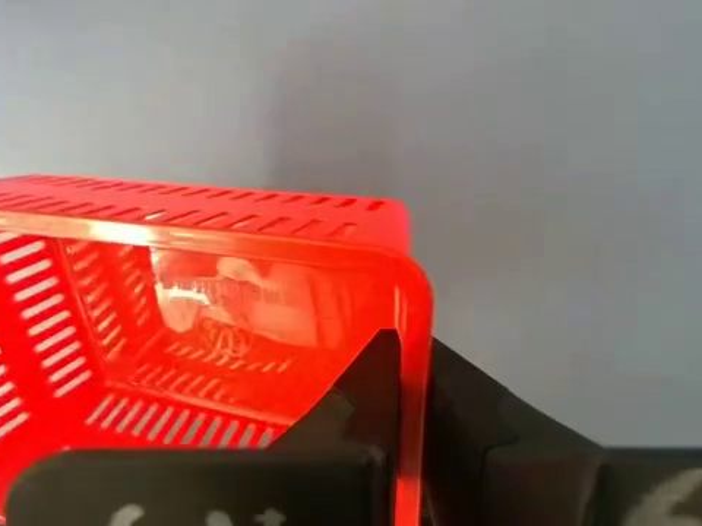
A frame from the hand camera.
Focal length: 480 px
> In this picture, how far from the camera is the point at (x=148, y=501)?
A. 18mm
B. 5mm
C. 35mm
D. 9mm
C
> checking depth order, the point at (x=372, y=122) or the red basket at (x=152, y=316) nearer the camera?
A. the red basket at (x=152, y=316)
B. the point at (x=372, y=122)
A
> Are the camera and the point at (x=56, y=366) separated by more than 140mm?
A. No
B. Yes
B
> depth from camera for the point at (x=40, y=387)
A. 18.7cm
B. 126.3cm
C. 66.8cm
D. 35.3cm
A
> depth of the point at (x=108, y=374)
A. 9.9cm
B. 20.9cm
B
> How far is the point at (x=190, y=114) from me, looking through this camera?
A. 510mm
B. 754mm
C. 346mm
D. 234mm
D
